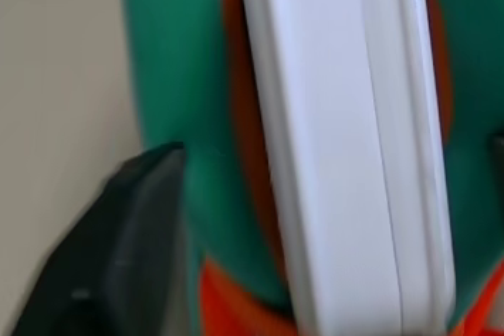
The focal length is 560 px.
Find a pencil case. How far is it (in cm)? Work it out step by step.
Pixel: (344, 98)
Endpoints: (263, 128), (437, 103)
Size in pixels = sqrt((437 - 263)**2 + (128 - 103)**2) = 176 px
Physical size ~ 3.4 cm
Distance from the camera = focal length * physical size / size in pixels = 560 * 3.4 / 176 = 10.8 cm
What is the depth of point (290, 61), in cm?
10.3
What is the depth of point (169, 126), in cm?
12.3
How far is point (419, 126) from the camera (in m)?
0.106
